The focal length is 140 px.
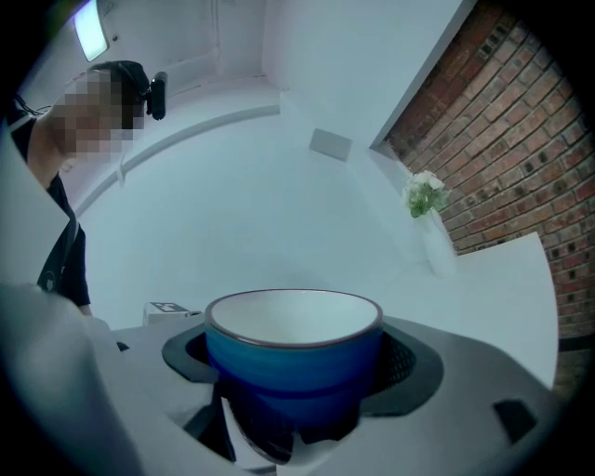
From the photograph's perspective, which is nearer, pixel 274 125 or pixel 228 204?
pixel 228 204

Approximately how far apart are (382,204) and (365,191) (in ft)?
0.383

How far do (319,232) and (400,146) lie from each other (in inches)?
24.51

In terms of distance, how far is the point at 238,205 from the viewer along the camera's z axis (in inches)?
22.62

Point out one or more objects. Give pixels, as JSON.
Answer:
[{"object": "cup", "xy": [294, 327]}]

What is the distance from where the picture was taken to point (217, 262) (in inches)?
19.58

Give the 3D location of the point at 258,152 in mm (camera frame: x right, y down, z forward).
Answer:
(-210, -470, 678)

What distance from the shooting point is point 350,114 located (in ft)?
1.882

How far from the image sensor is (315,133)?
617mm

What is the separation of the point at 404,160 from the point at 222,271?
99.1 centimetres

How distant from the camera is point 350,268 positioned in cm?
55.7

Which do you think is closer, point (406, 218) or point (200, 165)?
point (406, 218)

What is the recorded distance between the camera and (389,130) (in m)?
0.514

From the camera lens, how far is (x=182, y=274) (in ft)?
1.514

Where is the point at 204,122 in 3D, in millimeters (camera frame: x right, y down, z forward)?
(-609, -758, 654)

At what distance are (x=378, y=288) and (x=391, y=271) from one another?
110 mm

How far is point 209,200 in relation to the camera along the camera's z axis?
1.854ft

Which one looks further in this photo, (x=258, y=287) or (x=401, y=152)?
(x=401, y=152)
